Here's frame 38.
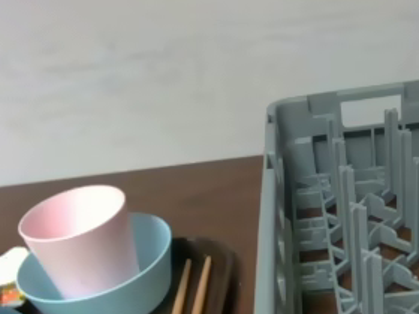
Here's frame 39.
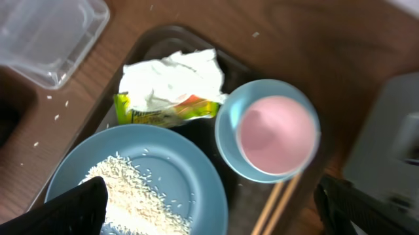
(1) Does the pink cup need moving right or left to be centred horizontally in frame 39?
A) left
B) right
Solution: A
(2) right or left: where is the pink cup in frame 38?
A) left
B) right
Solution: A
